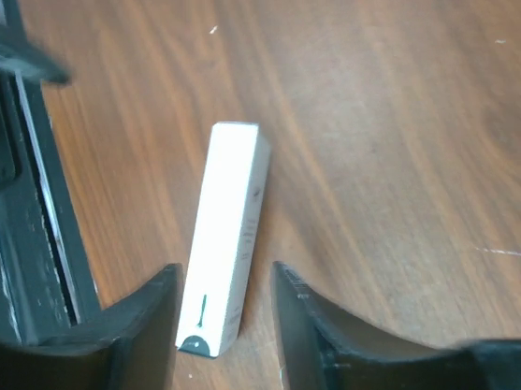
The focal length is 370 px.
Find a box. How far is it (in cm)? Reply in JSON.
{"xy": [237, 165], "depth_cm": 26.1}
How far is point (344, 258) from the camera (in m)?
0.289
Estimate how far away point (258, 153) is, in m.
0.273
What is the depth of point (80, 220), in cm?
36.7
